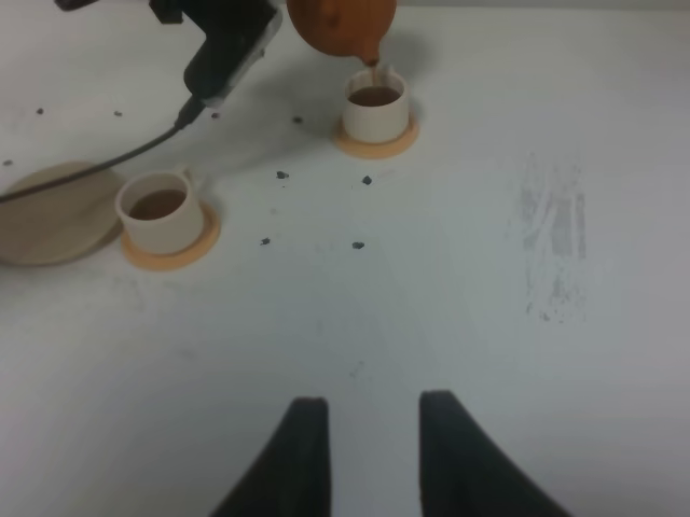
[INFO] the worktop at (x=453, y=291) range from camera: 36.8 cm
